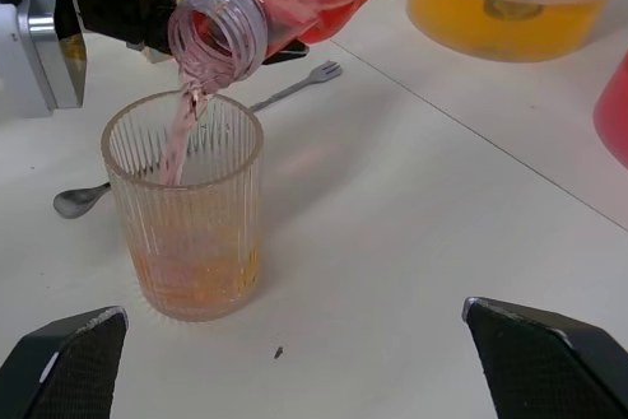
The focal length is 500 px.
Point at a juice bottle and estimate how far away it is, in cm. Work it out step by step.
Location: (493, 19)
Opposite edges: (412, 21), (595, 21)
Size in pixels = 595 − 412 = 183 px
Actual size ≈ 14.8 cm
Depth = focal length × actual size ÷ size in pixels = 500 × 14.8 ÷ 183 = 40.4 cm
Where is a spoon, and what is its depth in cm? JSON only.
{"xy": [74, 203], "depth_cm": 30.8}
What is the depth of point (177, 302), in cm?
25.3
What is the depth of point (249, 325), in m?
0.26
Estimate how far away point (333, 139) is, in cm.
35.1
